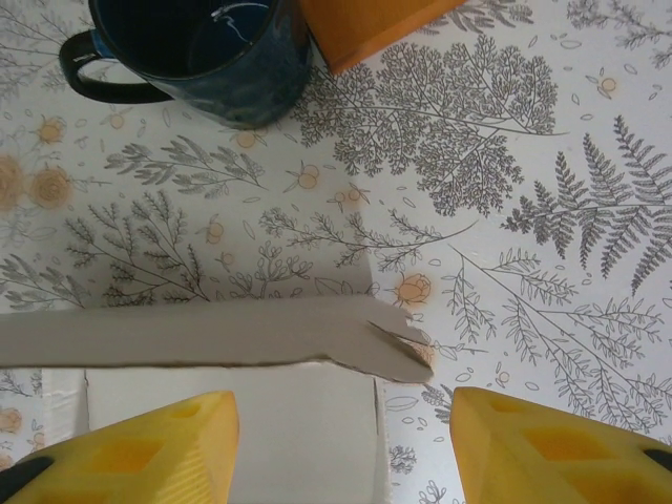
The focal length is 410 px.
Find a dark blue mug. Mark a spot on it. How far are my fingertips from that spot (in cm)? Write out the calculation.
Where the fingertips would meet: pixel (344, 407), depth ≈ 9.3 cm
Dark blue mug: pixel (211, 54), depth ≈ 25.5 cm
Ahead = object depth - fingertip depth = 25.5 - 9.3 = 16.2 cm
Right of the fingertips ≈ -8.1 cm
Down from the fingertips ≈ -15.9 cm
Straight-line distance = sqrt(ahead^2 + right^2 + down^2) = sqrt(16.2^2 + (-8.1)^2 + (-15.9)^2) = 24.1 cm
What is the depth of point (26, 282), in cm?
27.6
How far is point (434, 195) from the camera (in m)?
0.245
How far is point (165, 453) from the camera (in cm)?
6.6
